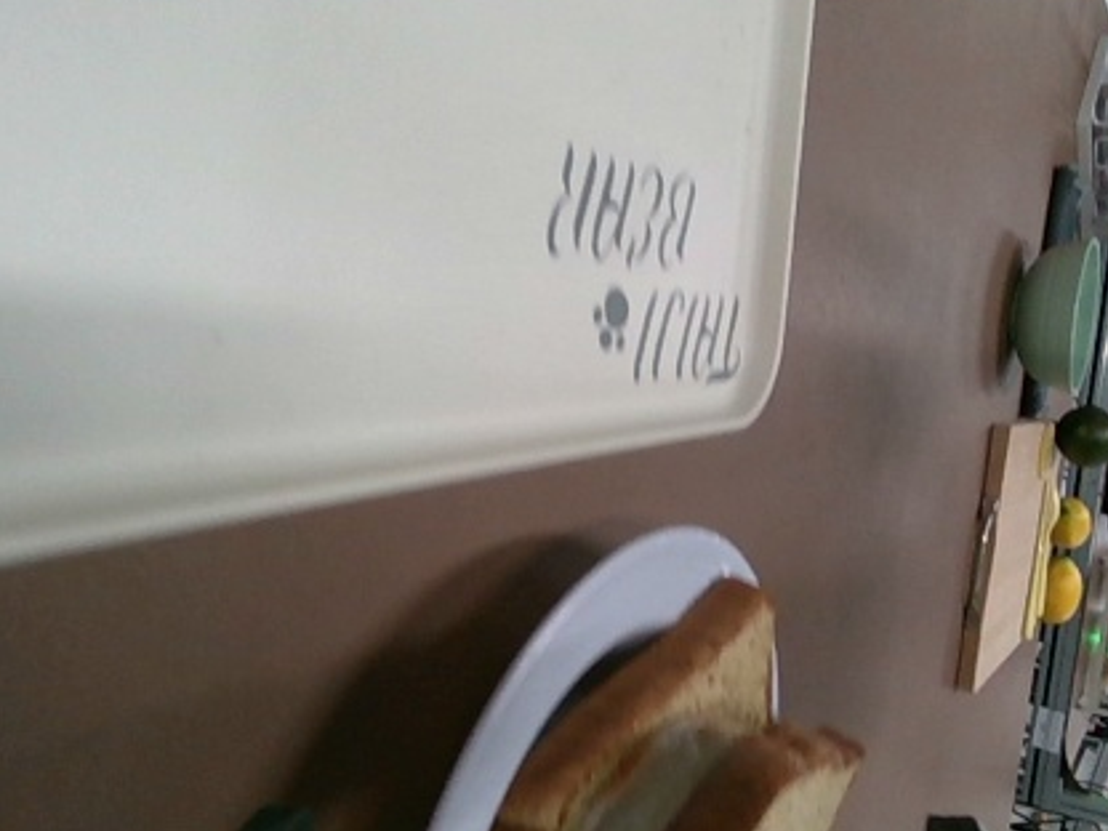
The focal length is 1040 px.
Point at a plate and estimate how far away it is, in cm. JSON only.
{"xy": [651, 579], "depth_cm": 29.5}
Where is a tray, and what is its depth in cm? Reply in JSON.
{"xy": [278, 171], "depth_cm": 19.8}
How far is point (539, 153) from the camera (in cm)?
26.8
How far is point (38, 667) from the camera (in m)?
0.171
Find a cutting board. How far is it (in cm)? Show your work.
Position in the image: (1016, 510)
Opposite edges: (994, 673), (1028, 422)
Size in pixels = √((1028 − 994)² + (673 − 422)²) = 253 px
Physical size ≈ 24.1 cm
Distance from the camera = focal length × physical size / size in pixels = 1040 × 24.1 / 253 = 99.1 cm
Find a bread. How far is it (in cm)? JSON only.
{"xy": [704, 677], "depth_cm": 30.9}
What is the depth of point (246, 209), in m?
0.192
